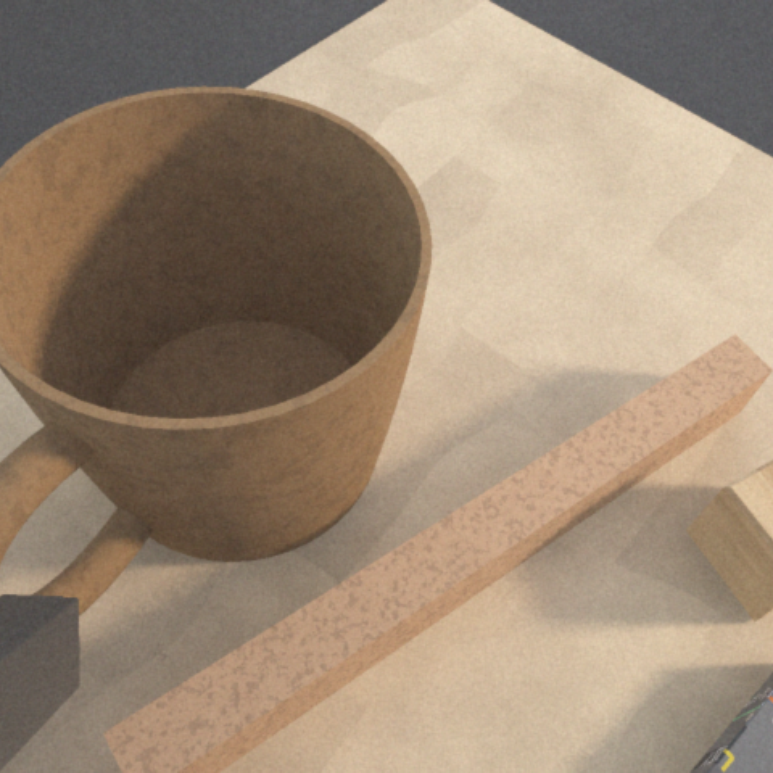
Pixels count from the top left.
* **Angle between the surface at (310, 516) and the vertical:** 7°
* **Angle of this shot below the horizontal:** 57°
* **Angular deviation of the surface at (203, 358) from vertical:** 90°
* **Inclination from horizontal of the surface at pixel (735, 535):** 90°
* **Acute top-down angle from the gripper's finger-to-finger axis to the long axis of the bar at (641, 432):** 38°
